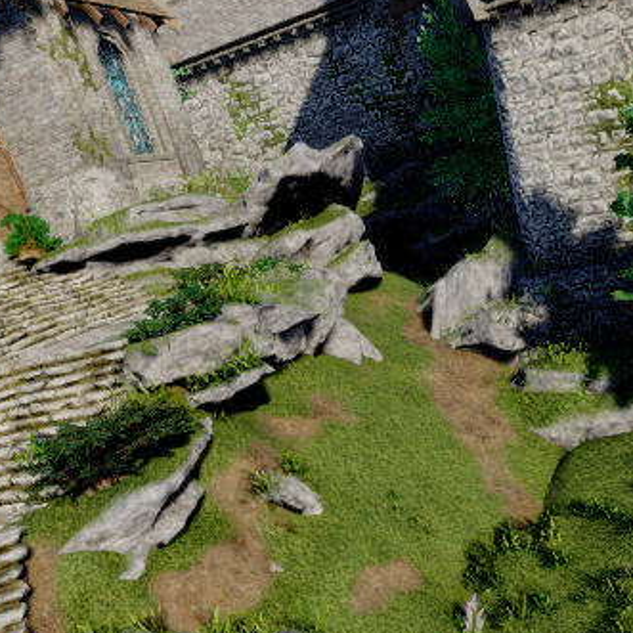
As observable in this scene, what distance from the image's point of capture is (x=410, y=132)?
3390 centimetres

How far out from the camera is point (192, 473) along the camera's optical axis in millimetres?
12028

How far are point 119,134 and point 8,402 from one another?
13048 millimetres

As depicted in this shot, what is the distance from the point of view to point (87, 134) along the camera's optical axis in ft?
75.4

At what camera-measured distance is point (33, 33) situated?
72.7 ft

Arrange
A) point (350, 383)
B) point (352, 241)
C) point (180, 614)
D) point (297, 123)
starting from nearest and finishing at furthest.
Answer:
point (180, 614)
point (350, 383)
point (352, 241)
point (297, 123)

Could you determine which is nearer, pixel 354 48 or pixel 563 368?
pixel 563 368

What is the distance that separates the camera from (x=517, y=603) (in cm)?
1085

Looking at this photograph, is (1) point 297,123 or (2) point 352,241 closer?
(2) point 352,241

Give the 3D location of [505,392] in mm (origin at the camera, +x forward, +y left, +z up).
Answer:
(18377, -5988, -2416)

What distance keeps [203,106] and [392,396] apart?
1081 inches

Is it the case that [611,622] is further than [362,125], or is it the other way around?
[362,125]

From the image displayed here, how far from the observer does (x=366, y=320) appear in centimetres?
2220

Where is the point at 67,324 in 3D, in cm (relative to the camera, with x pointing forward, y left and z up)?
(1887, 667, -40)

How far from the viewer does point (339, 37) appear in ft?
113

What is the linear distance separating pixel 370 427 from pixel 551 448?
5373 mm

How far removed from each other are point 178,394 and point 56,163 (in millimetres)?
12985

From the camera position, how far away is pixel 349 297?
2416 centimetres

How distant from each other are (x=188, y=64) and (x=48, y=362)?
93.2 ft

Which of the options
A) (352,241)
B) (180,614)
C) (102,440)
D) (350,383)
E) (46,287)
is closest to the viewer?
(180,614)

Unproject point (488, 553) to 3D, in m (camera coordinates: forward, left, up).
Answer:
(12.64, -3.83, -5.30)

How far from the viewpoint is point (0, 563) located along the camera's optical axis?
9868 millimetres

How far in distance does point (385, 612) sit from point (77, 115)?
1903 centimetres
